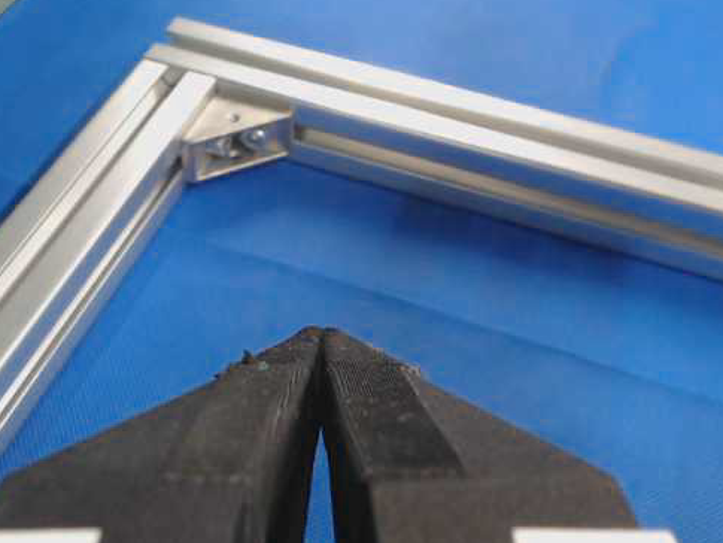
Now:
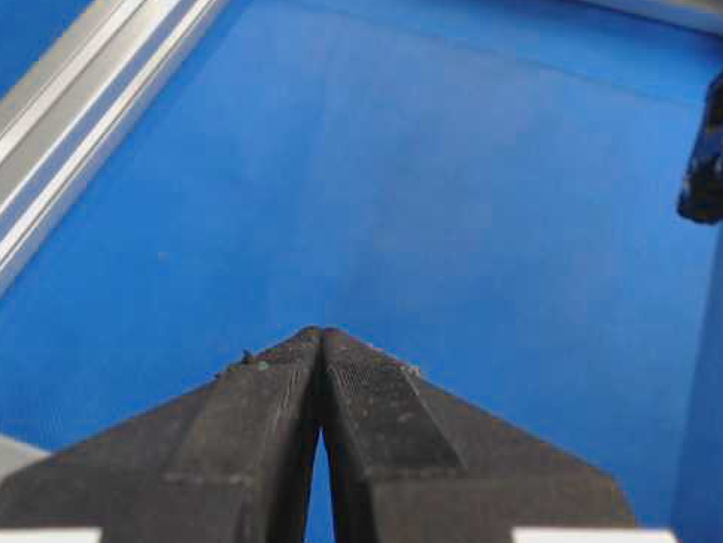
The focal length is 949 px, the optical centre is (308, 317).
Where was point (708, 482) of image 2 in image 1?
out of view
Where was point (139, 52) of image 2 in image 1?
[7, 366]
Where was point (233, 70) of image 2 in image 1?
[144, 366]
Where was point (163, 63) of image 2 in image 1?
[47, 363]
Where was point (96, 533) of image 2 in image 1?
on the gripper
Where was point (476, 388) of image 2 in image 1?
out of view
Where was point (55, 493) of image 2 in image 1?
on the gripper
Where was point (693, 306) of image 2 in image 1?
out of view
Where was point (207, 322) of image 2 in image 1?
out of view
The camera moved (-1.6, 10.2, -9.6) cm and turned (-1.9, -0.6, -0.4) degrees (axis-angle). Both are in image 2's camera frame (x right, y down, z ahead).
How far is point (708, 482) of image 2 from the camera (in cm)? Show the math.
Match in image 1: out of view, so can't triangulate
Depth by eye: about 26.7 cm
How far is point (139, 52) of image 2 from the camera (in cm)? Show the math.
Match in image 1: (7, 366)
Lens distortion: small
With the camera's turn undone = (7, 366) rotated by (1.9, 0.6, 0.4) degrees = (18, 332)
Parallax in y = 332 - 52 = 280 px
Pixels from centre = 332 - 317 = 15 px
Depth = (focal length * move down - pixels from centre * move ahead) / parallax = (949 * 10.2 - 15 * (-9.6)) / 280 = (9679.8 - (-144)) / 280 = 9823.8 / 280 = 35.1 cm
